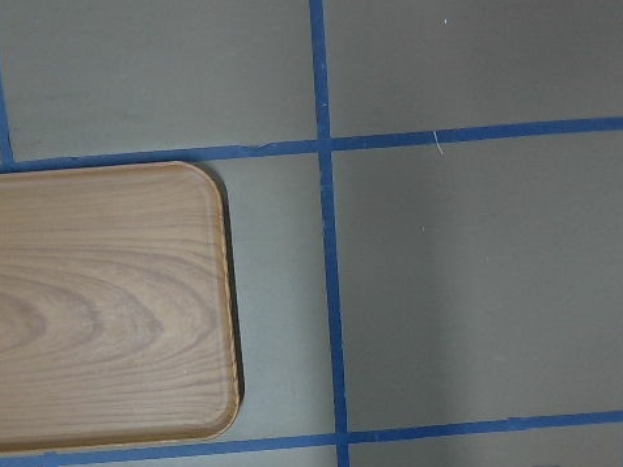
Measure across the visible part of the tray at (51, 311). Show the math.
True size ≈ 22.5 cm
Opposite edges: (38, 173), (57, 448)
Size in the image = √((57 - 38)² + (448 - 173)²) = 276 px
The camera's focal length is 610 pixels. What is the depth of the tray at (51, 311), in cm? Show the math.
Distance from the camera = focal length × true size / size in the image = 610 × 22.5 / 276 = 49.7 cm
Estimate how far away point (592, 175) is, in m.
0.472
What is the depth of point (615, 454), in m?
0.511
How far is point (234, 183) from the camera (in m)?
0.469
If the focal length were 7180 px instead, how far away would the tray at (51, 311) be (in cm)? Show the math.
Distance from the camera = focal length × true size / size in the image = 7180 × 22.5 / 276 = 585.3 cm
